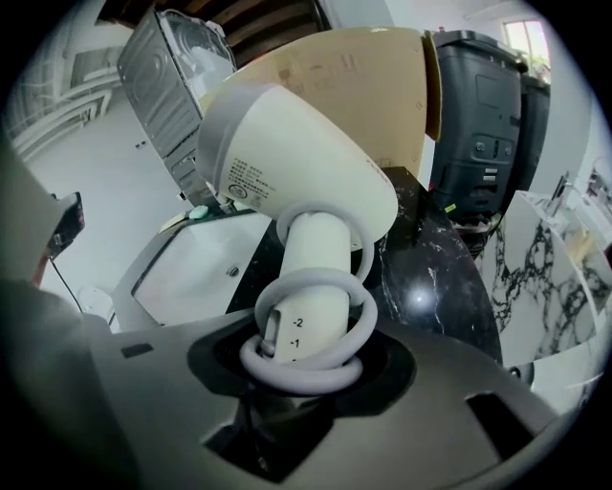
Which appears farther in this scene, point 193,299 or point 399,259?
point 193,299

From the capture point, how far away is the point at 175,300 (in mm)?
363

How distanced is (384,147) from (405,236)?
25.6 centimetres

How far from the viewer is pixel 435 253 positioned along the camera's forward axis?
0.131 metres

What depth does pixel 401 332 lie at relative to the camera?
6.2cm

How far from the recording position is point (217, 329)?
65 mm

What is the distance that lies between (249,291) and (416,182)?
13.58 inches

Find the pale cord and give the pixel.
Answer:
[312, 367]

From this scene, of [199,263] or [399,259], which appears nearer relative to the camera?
[399,259]

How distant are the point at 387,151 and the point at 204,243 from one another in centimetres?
65.5

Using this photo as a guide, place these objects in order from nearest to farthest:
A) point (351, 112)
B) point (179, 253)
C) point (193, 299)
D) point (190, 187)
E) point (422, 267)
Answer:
point (422, 267) → point (351, 112) → point (193, 299) → point (179, 253) → point (190, 187)

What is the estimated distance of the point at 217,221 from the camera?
1.338ft

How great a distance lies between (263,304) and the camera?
0.073m

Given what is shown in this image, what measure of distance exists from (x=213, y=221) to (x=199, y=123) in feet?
1.758

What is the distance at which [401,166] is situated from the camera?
1.014 ft

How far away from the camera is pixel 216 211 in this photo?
0.420 metres

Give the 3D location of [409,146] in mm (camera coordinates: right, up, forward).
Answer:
(254, 224, 265)

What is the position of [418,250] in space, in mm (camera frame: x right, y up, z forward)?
(132, -12, 142)
